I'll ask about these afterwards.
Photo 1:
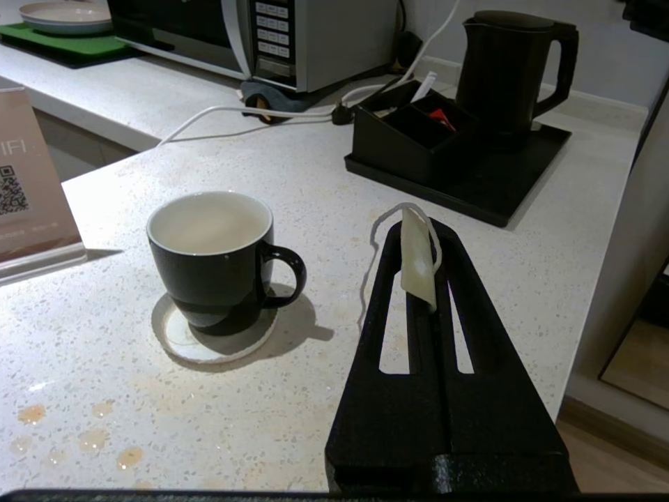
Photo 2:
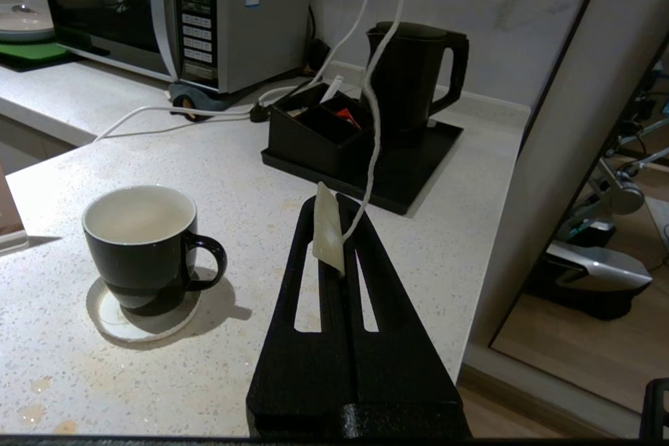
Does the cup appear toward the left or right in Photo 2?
Left
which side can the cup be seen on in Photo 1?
Left
